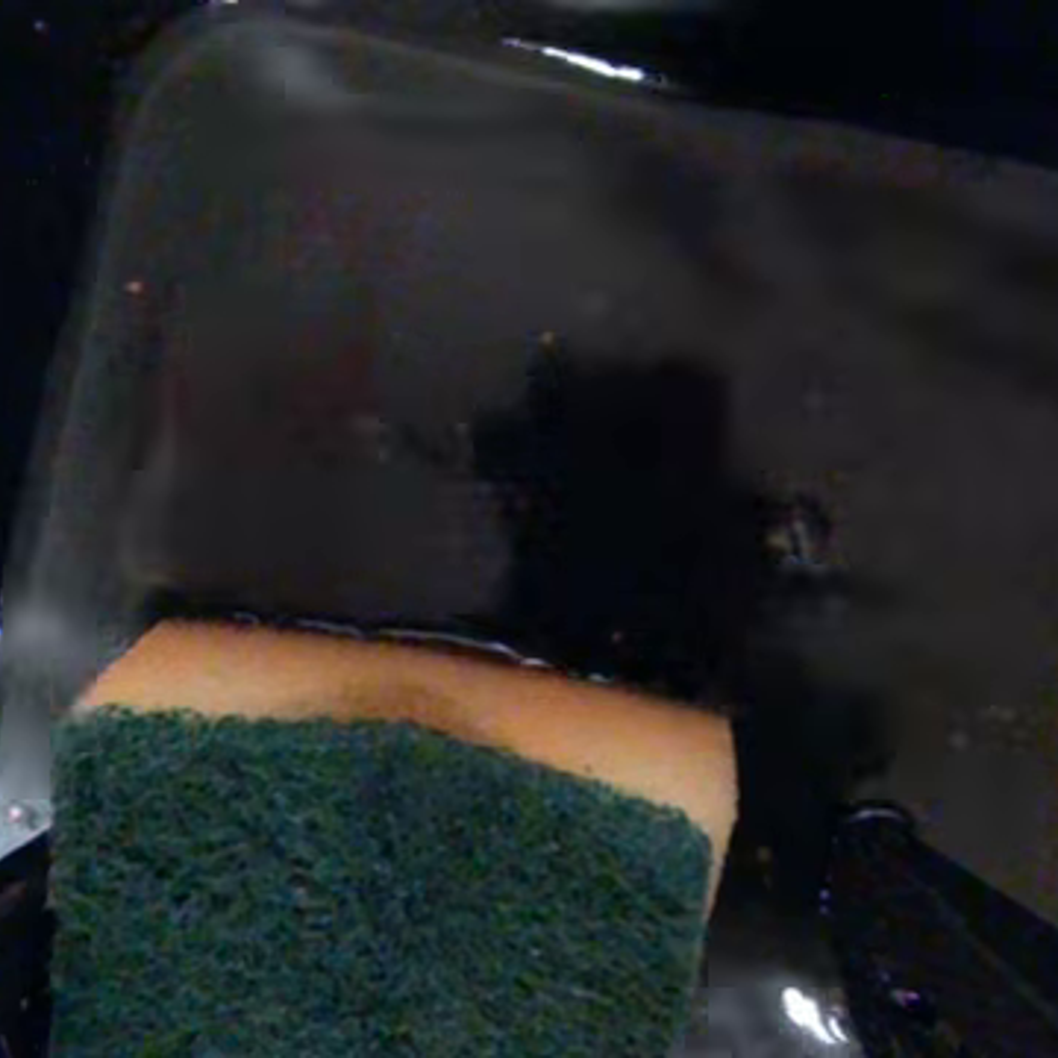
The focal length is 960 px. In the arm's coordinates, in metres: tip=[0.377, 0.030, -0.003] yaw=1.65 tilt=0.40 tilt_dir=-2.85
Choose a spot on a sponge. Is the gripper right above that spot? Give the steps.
Sponge: at (389, 886)
Going straight down, the gripper lands at: (471, 868)
Error right in the image ≈ -0.004 m
Error up in the image ≈ 0.007 m
Image right, in the arm's axes = (cos(yaw), sin(yaw)) = (cos(1.65), sin(1.65)) = (-0.079, 0.997)
Image up, in the arm's axes = (-sin(yaw), cos(yaw)) = (-0.997, -0.079)
Move = error right · image right + error up · image up = -0.004 · (-0.079, 0.997) + 0.007 · (-0.997, -0.079) = (-0.007, -0.005) m
New position = tip + move = (0.377, 0.030) + (-0.007, -0.005) = (0.370, 0.025) m
Distance to move = √((-0.007)² + (-0.005)²) = 0.009 m
Lined up (within 0.02 m)? 0.009 < 0.02, so yes
